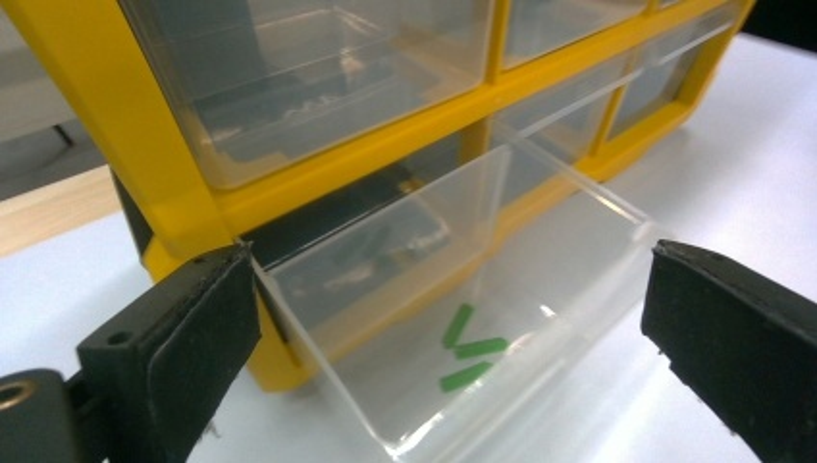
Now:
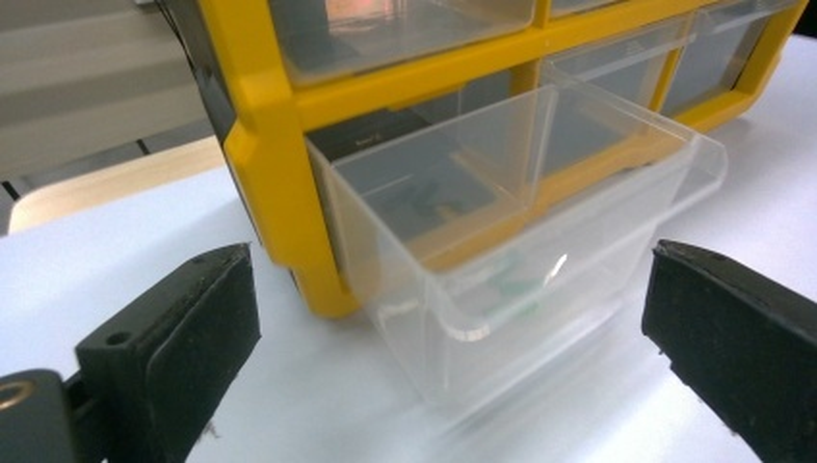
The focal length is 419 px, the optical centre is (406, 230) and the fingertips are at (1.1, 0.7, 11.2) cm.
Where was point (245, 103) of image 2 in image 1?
[162, 230]
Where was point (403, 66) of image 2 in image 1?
[349, 146]
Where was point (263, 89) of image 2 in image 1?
[180, 214]
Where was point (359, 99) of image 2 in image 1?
[297, 192]
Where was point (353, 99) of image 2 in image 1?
[290, 194]
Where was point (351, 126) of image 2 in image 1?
[294, 214]
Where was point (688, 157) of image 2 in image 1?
[636, 235]
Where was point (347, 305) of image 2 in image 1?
[300, 376]
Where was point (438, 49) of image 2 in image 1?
[384, 122]
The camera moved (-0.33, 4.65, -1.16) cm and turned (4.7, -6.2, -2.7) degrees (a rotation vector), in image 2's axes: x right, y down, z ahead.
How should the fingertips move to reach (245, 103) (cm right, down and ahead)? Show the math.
Match in image 1: (162, 230)
Lens distortion: small
With the camera's turn undone = (162, 230) rotated by (-4.7, 6.2, 2.7) degrees = (218, 254)
Disparity in y = 254 - 103 = 151 px
Pixels from centre = 254 - 230 = 24 px
Depth = (focal length * move down - pixels from centre * move ahead) / disparity = (419 * 4.65 - 24 * (-1.16)) / 151 = (1948.35 - (-27.84)) / 151 = 1976.19 / 151 = 13.1 cm
Right of the camera = (x - centre x) * depth / focal length = (245 - 406) * 13.1 / 419 = -5.0 cm
Down from the camera = (y - centre y) * depth / focal length = (103 - 230) * 13.1 / 419 = -4.0 cm
From the fingertips = (right, down, depth) - fingertips = (-5.0, -4.0, 13.1) - (1.1, 0.7, 11.2) = (-6.1, -4.7, 1.9) cm
Would the fingertips close on that exact spot? no
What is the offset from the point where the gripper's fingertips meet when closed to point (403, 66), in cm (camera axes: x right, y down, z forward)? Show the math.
Match in image 1: (349, 146)
Lens distortion: small
With the camera's turn undone = (349, 146) rotated by (-4.7, 6.2, 2.7) degrees = (398, 180)
Disparity in y = 180 - 66 = 114 px
Pixels from centre = 180 - 230 = -50 px
Depth = (focal length * move down - pixels from centre * move ahead) / disparity = (419 * 4.65 - (-50) * (-1.16)) / 114 = (1948.35 - 58) / 114 = 1890.35 / 114 = 16.6 cm
Right of the camera = (x - centre x) * depth / focal length = (403 - 406) * 16.6 / 419 = -0.1 cm
Down from the camera = (y - centre y) * depth / focal length = (66 - 230) * 16.6 / 419 = -6.5 cm
From the fingertips = (right, down, depth) - fingertips = (-0.1, -6.5, 16.6) - (1.1, 0.7, 11.2) = (-1.2, -7.2, 5.4) cm
Would the fingertips close on that exact spot? no
